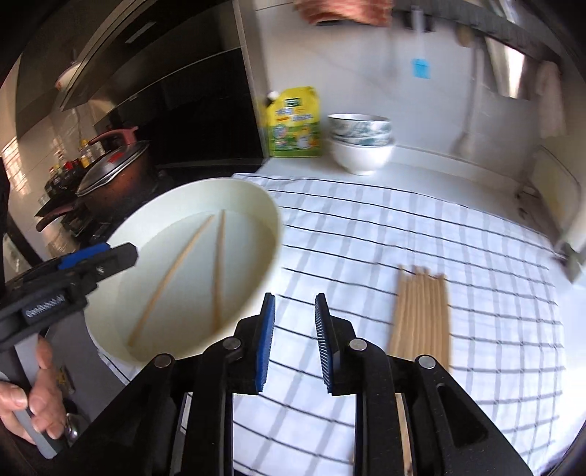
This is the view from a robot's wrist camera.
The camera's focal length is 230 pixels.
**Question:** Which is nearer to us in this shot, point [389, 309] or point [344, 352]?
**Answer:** point [344, 352]

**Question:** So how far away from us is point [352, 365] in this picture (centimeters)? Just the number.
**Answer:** 6.9

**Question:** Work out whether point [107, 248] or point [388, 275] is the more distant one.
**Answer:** point [388, 275]

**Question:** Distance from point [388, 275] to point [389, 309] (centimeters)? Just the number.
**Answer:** 4.7

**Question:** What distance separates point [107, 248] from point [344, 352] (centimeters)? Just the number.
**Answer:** 21.9

